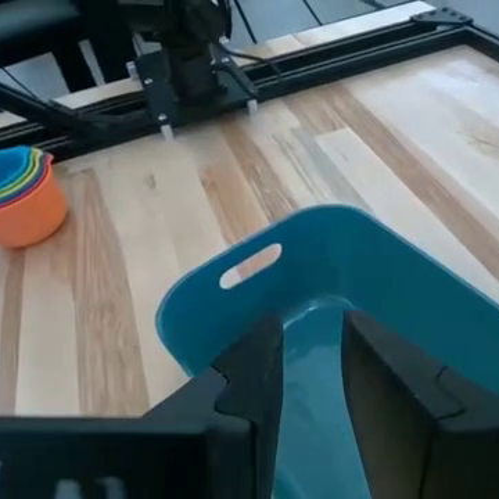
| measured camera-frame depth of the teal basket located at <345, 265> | 12.2 inches |
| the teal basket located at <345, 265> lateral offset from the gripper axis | right 1.6 inches |
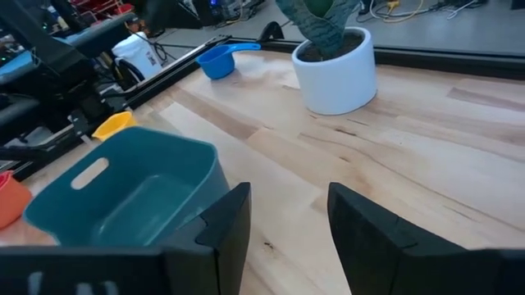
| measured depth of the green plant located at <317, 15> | 11.4 inches |
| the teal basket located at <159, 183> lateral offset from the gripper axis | left 6.1 inches |
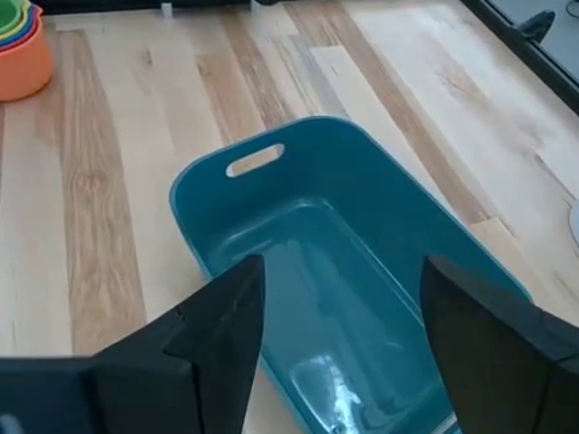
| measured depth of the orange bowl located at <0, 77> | 14.6 inches |
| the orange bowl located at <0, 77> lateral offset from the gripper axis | left 10.8 inches |
